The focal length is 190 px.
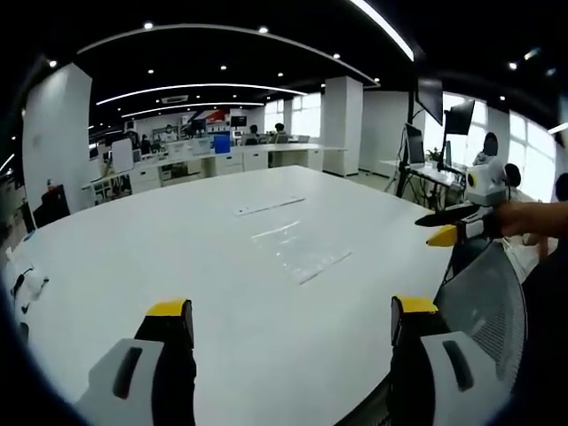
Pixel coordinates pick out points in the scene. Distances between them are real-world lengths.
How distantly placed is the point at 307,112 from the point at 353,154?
230.7 cm

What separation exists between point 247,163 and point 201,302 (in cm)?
249.2

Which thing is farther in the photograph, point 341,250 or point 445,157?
point 445,157

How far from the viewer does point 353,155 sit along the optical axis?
4.412 metres

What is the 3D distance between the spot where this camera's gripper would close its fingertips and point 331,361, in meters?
0.178

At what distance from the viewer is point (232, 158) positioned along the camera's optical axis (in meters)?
2.414

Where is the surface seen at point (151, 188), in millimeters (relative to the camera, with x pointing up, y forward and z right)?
(306, 1803, -1659)

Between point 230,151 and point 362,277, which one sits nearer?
point 362,277

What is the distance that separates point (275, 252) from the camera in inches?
17.00

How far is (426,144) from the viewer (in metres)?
3.430

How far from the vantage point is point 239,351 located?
0.675 ft

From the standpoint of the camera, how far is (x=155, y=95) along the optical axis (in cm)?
376.8

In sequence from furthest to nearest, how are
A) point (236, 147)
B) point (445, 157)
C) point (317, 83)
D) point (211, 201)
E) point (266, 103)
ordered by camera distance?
point (266, 103) → point (317, 83) → point (236, 147) → point (445, 157) → point (211, 201)

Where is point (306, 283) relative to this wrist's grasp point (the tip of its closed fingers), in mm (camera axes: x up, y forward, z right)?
(-82, 217, 36)

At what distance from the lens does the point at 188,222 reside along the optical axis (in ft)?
1.791

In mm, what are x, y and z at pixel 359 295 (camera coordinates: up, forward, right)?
(-152, 308, 131)

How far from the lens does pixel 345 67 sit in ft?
10.500

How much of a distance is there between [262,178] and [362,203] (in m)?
0.571

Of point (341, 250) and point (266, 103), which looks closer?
point (341, 250)

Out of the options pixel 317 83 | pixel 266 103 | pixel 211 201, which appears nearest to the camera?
pixel 211 201

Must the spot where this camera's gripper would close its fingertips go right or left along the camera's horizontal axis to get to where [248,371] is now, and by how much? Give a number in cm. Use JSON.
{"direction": "left", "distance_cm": 5.0}

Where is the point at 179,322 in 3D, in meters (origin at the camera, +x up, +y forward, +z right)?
(-0.054, 0.070, -0.054)

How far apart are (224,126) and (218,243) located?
6782 mm

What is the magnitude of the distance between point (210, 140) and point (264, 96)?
4873 millimetres

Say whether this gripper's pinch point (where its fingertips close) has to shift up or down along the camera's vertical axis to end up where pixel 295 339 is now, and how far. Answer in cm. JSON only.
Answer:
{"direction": "down", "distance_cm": 13.3}

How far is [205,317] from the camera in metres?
0.252

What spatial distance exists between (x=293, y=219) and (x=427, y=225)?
1.308ft
